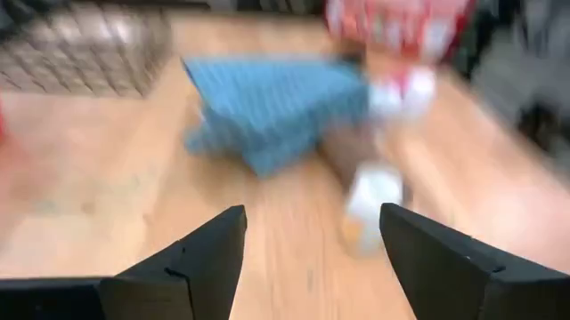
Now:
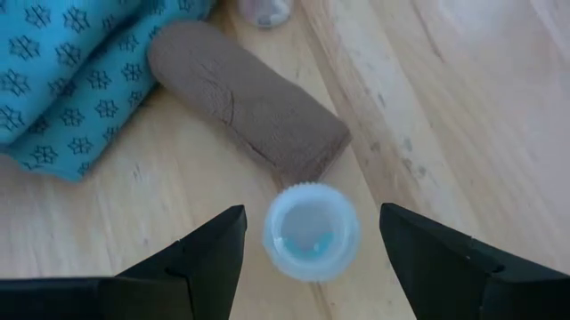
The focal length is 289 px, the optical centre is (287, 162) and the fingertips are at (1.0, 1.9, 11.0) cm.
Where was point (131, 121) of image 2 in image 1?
[294, 166]
